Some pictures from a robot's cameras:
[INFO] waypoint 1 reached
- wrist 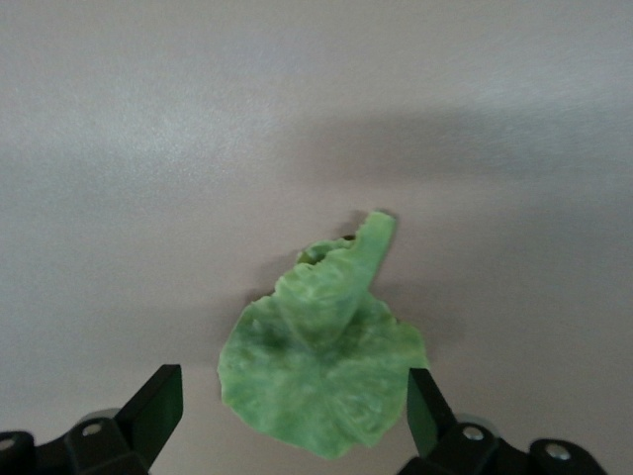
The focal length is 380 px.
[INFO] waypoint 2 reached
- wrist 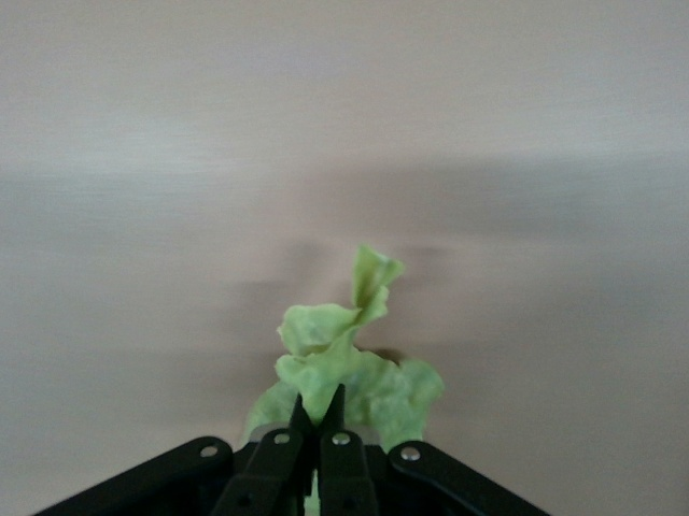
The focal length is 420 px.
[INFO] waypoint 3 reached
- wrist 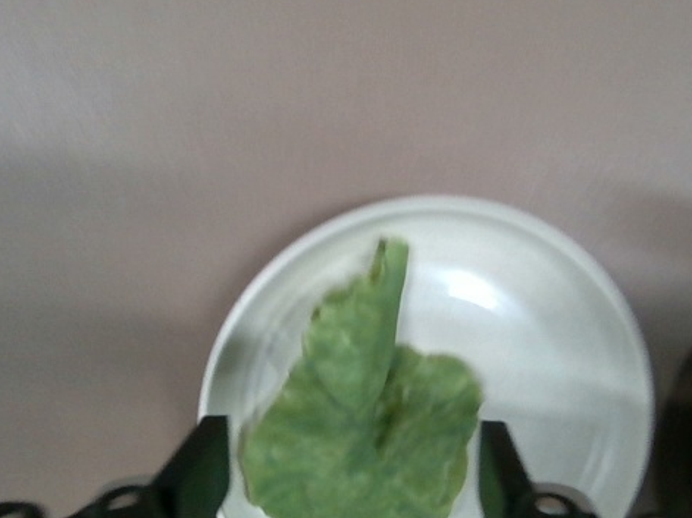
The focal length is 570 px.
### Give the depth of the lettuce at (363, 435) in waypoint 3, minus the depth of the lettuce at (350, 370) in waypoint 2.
0.095 m.

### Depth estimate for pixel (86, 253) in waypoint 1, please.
Roughly 0.198 m.

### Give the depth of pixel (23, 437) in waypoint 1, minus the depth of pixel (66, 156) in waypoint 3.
-0.155 m.

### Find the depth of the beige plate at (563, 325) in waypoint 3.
Roughly 0.257 m.

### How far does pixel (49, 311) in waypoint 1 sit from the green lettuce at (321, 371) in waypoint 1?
Roughly 0.151 m.

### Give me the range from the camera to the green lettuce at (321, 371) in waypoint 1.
Roughly 0.204 m.

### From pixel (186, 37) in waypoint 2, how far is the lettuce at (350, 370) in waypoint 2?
Roughly 0.143 m.

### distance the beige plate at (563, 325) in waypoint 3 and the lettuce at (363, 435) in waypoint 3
Roughly 0.104 m.

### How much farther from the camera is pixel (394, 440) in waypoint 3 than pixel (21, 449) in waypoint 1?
0.160 m.

